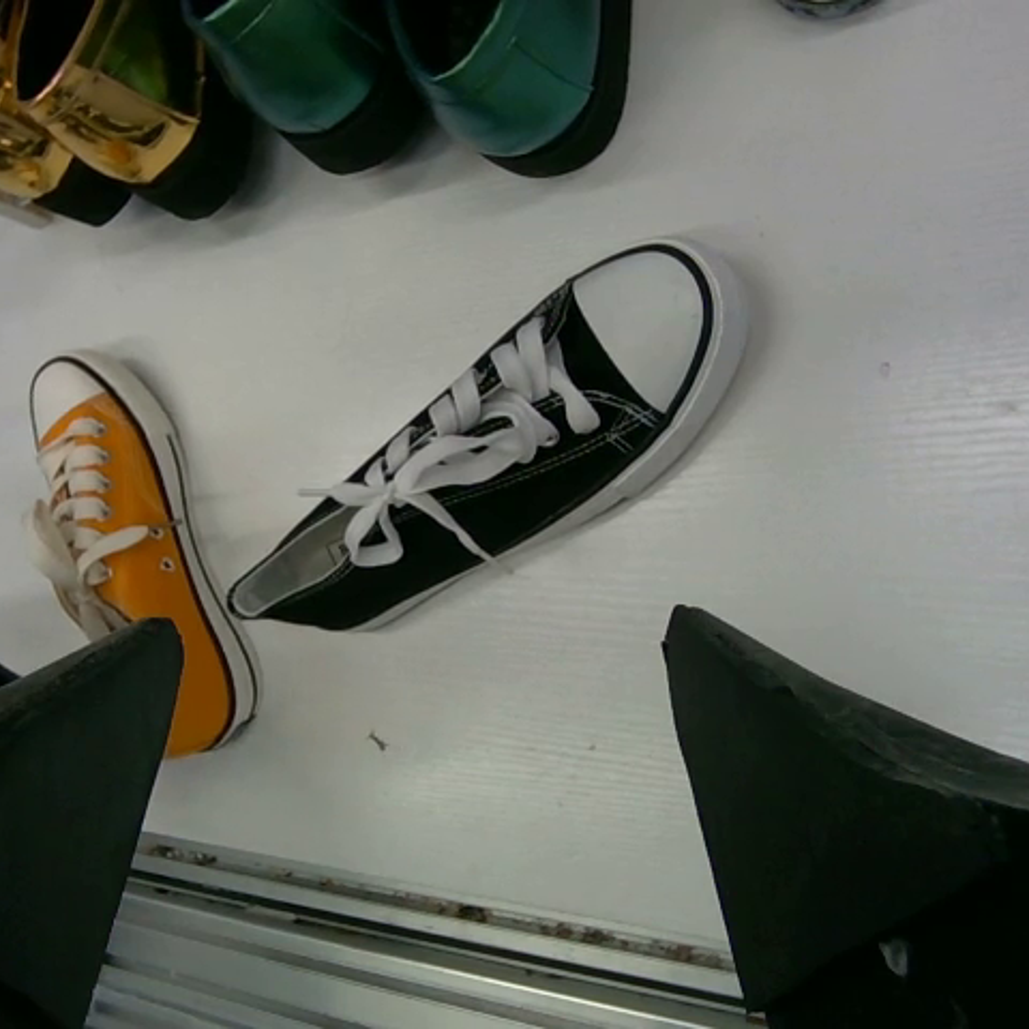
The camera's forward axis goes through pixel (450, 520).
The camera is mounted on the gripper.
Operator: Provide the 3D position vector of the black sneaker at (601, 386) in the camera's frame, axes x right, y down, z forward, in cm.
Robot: (6.1, -5.4, 34.1)
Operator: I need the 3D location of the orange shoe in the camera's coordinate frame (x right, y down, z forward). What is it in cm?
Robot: (-17.9, 1.3, 45.2)
